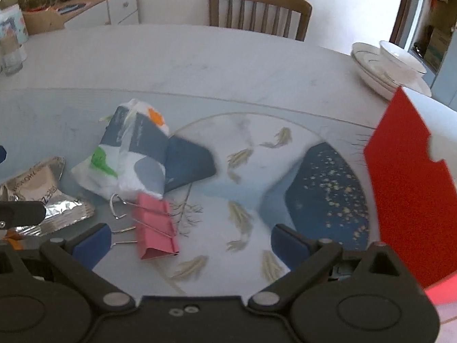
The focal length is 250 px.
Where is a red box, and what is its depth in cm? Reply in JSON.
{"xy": [395, 151], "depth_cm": 20.5}
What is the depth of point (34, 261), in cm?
7.4
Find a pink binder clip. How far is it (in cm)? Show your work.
Position in the image: (157, 236)
Opposite edges: (137, 197), (152, 258)
Size in the image = √((152 − 137)² + (258 − 197)²) = 63 px
Physical size ≈ 5.3 cm
Distance from the camera = focal length × physical size / size in the image = 250 × 5.3 / 63 = 21.0 cm
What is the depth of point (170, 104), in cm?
33.7
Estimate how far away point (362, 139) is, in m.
0.298
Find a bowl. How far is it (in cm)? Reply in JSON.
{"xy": [395, 53], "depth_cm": 34.4}
